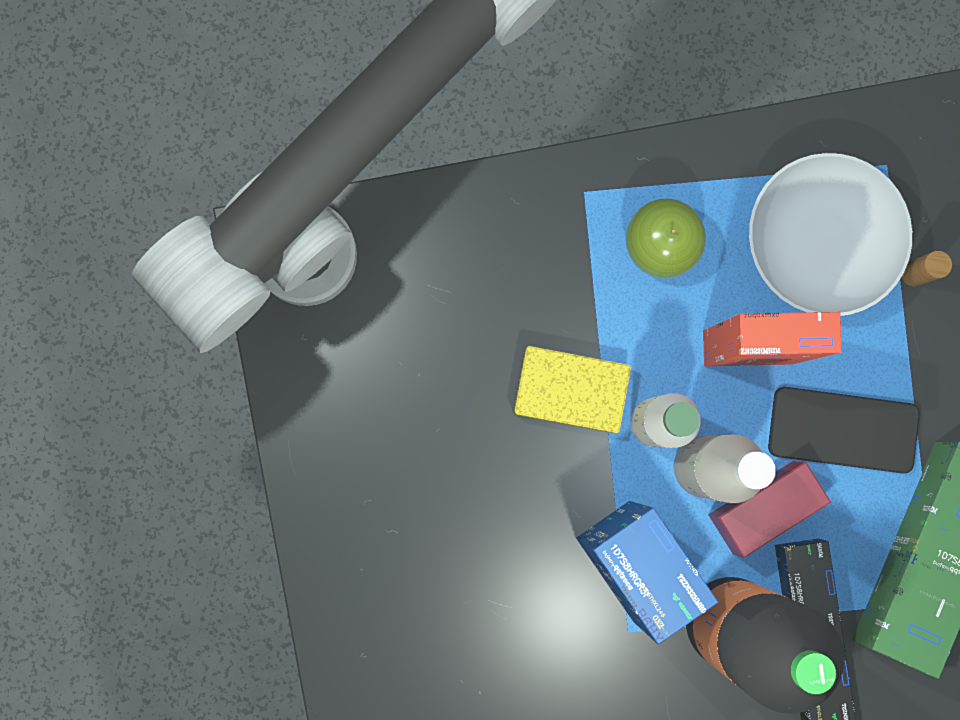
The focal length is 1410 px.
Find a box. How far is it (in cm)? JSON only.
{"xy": [647, 570], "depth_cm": 121.0}
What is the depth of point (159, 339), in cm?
200.1
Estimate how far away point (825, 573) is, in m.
1.34
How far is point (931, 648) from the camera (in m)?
1.31
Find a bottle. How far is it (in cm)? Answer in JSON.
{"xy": [665, 421], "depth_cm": 122.2}
